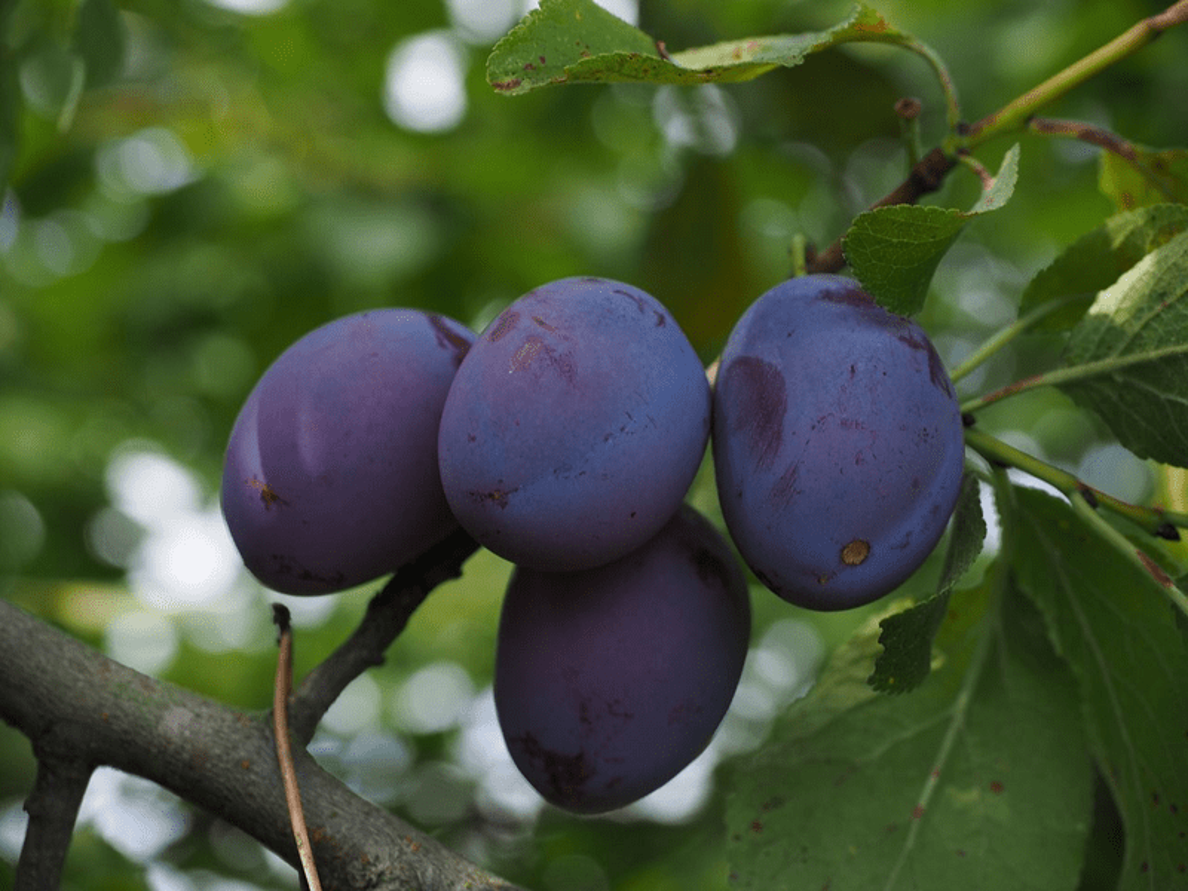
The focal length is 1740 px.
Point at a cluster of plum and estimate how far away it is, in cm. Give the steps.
Position in the image: (603, 490)
Edges: (223, 496), (954, 490)
Apparent size = √((954 - 223)² + (496 - 490)²) = 731 px
Physical size ≈ 10.0 cm
Distance from the camera = focal length × physical size / apparent size = 1740 × 10.0 / 731 = 23.8 cm
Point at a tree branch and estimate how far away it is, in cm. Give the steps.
Position in the image: (376, 630)
Edges: (290, 729), (465, 532)
Apparent size = √((465 - 290)² + (729 - 532)²) = 264 px
Physical size ≈ 3.8 cm
Distance from the camera = focal length × physical size / apparent size = 1740 × 3.8 / 264 = 25.0 cm
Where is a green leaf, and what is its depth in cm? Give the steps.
Position in the image: (931, 611)
Edges: (885, 692), (979, 484)
Apparent size = √((979 - 885)² + (692 - 484)²) = 228 px
Physical size ≈ 3.1 cm
Distance from the camera = focal length × physical size / apparent size = 1740 × 3.1 / 228 = 23.7 cm
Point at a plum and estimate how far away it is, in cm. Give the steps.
Position in the image: (835, 444)
Edges: (817, 275), (847, 608)
Apparent size = √((847 - 817)² + (608 - 275)²) = 334 px
Physical size ≈ 4.5 cm
Distance from the camera = focal length × physical size / apparent size = 1740 × 4.5 / 334 = 23.4 cm
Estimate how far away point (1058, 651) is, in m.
0.272
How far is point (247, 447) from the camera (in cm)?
25.3
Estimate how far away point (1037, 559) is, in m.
0.276
